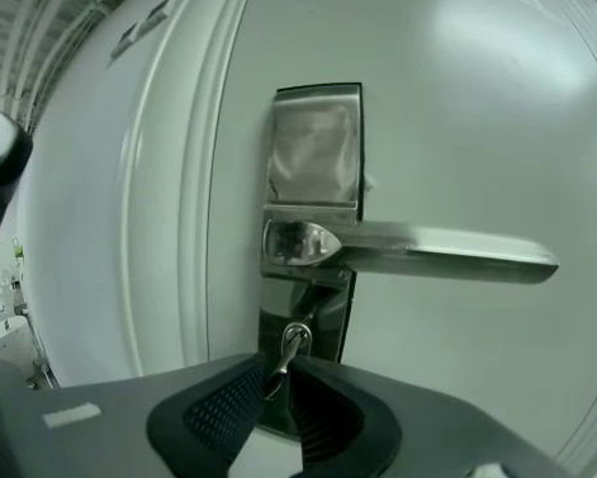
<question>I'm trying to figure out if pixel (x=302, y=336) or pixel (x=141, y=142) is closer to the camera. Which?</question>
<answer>pixel (x=302, y=336)</answer>
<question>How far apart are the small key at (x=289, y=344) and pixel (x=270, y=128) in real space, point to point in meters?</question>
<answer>~0.17 m</answer>
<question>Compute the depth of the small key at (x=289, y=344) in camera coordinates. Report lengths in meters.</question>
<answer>~0.13 m</answer>
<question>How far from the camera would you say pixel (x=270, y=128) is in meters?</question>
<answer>~0.14 m</answer>
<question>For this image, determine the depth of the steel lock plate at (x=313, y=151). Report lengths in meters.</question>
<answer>~0.13 m</answer>
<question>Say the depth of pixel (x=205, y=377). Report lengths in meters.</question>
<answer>~0.06 m</answer>
